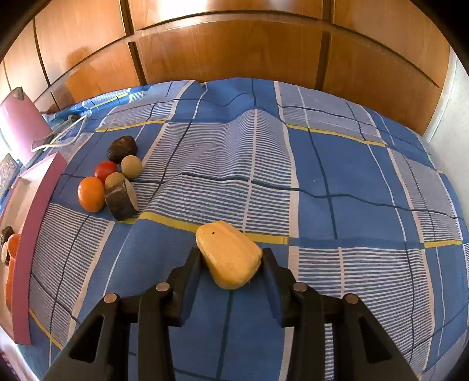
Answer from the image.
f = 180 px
Q: From the viewpoint of someone facing the lens, which side is the dark round fruit at (124,146) on when compared to the yellow fruit at (232,257), right or left?
A: right
Q: After exchanging the positions of the yellow fruit at (232,257) and the dark round fruit at (124,146), would the camera see the dark round fruit at (124,146) as the nearer of the two?
A: yes
Q: If the yellow fruit at (232,257) got shoved toward the dark round fruit at (124,146), would it move to the right from the camera's view?
A: no
Q: Is it correct to say that the dark round fruit at (124,146) sits farther from the camera than the yellow fruit at (232,257)?
A: yes
